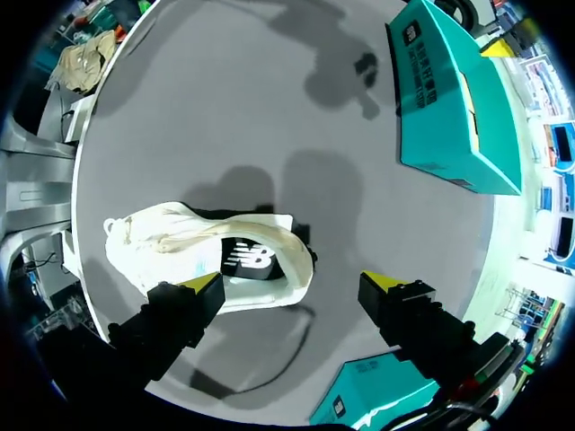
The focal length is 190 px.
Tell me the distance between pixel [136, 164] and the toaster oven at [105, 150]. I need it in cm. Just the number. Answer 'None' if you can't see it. None
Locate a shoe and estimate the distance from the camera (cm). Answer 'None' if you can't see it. [207, 254], 15.3 centimetres
